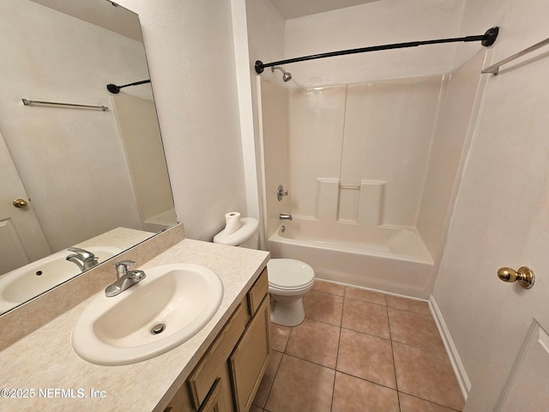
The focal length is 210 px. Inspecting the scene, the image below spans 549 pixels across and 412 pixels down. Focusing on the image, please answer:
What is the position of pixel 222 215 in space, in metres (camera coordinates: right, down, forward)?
(-0.37, 0.06, 1.53)

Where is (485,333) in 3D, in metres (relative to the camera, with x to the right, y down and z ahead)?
(0.99, 0.60, 1.00)

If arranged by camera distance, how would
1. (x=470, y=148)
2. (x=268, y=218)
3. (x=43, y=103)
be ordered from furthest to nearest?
(x=268, y=218) → (x=470, y=148) → (x=43, y=103)

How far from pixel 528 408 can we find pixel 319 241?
191cm

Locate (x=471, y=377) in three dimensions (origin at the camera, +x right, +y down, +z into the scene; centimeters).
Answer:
(102, 89, 111)

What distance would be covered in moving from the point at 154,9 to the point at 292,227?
209 cm

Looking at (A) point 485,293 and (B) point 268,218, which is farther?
(B) point 268,218

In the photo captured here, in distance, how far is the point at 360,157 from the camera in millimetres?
2258

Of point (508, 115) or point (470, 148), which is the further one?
point (470, 148)

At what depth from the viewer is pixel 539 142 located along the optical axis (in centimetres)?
80

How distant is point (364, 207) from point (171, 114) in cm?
203

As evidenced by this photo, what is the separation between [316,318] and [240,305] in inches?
42.5

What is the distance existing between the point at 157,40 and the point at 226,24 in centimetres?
64

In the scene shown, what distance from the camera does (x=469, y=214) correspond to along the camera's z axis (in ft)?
4.21

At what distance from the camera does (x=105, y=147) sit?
0.81 metres

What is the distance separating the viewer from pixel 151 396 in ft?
1.48

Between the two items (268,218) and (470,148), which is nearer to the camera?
(470,148)

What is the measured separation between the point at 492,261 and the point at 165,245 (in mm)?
1576

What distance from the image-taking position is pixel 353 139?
2229mm

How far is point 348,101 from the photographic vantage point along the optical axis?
83.8 inches

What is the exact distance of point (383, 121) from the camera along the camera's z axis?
210cm

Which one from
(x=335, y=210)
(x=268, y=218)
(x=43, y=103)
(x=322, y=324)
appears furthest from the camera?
(x=335, y=210)

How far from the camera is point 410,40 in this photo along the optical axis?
73.0 inches
